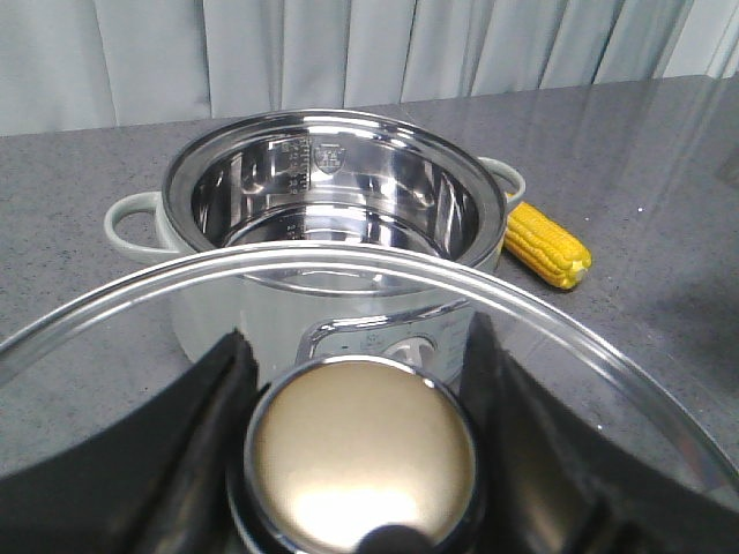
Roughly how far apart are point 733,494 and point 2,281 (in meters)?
0.519

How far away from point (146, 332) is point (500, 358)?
1.319 feet

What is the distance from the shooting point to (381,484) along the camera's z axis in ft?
0.290

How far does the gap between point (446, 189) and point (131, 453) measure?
0.393 m

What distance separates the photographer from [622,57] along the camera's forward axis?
991 mm

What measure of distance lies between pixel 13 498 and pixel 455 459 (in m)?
0.061

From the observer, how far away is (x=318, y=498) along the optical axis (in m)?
0.086

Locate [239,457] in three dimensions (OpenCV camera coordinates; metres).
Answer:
(-0.022, 0.034, 0.094)

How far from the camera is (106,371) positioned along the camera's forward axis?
16.52 inches

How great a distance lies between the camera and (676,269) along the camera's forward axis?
22.94 inches

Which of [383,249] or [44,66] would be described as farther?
[44,66]

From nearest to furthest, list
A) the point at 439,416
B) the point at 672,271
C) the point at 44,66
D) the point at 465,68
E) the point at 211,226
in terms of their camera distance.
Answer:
the point at 439,416 → the point at 211,226 → the point at 672,271 → the point at 44,66 → the point at 465,68

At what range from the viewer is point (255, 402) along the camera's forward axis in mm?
101

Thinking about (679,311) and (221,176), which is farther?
(679,311)

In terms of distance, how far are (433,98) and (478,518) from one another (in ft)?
2.778

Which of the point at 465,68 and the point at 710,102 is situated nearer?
the point at 465,68

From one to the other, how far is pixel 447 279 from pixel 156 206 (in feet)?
0.833

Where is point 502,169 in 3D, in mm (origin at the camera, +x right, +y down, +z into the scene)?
(108, -67, 461)

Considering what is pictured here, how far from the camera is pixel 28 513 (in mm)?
61

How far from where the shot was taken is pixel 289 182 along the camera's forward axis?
0.482m

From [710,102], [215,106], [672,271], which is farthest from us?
[710,102]

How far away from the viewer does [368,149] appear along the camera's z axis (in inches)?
19.20

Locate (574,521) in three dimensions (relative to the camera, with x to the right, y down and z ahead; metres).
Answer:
(0.025, 0.034, 0.071)
